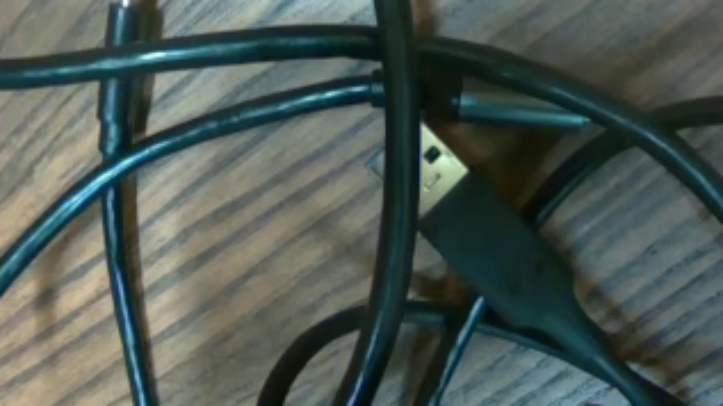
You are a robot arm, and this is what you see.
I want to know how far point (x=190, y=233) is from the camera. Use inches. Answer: ~6.0 inches
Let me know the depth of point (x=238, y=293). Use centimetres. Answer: ~15.5 centimetres
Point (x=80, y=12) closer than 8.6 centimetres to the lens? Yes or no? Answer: no
